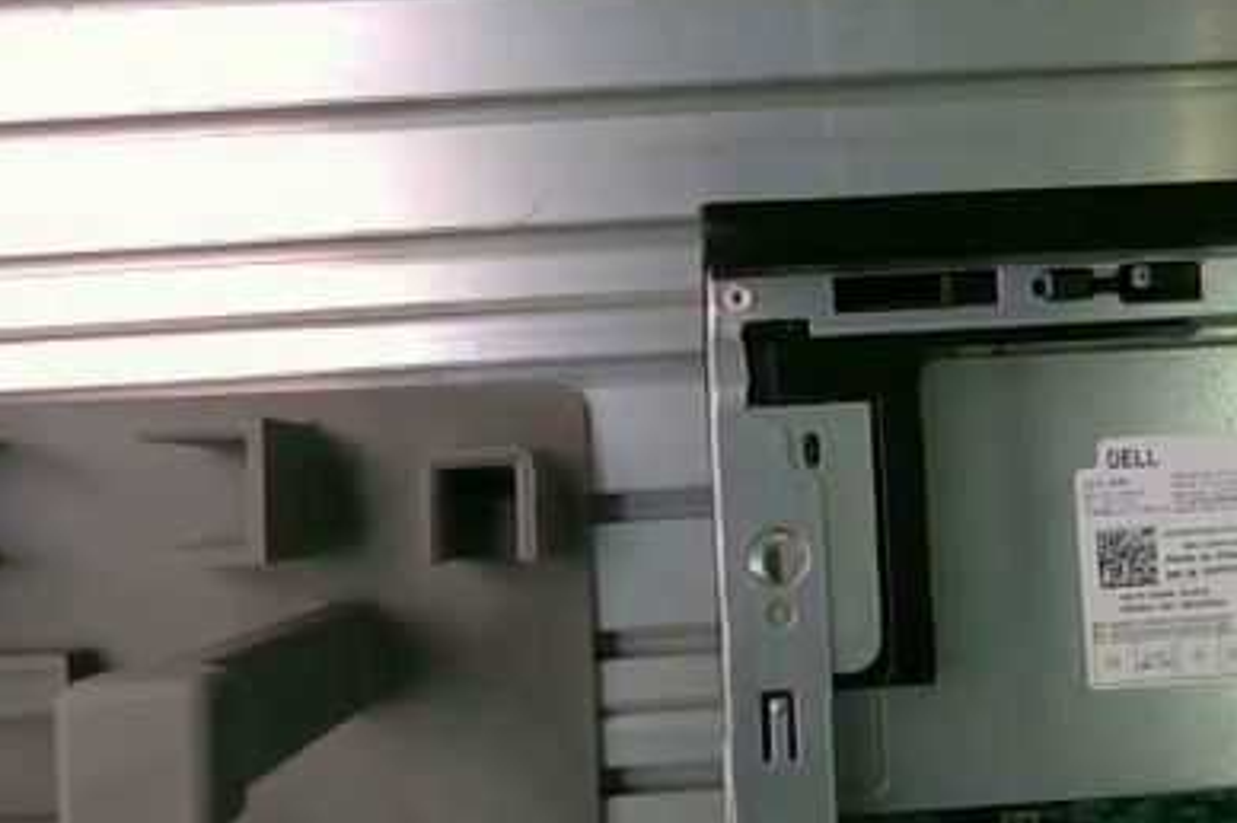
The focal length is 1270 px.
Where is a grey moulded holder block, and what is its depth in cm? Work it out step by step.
Location: (294, 505)
Edges: (241, 421), (260, 566)
Span in pixels = sqrt((260 - 241)**2 + (566 - 421)**2) = 146 px
Real span ~ 3.8 cm
Depth = focal length * real span / span in pixels = 1270 * 3.8 / 146 = 33.1 cm
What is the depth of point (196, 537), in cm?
35.9
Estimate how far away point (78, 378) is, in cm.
36.7
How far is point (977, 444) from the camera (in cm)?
21.3
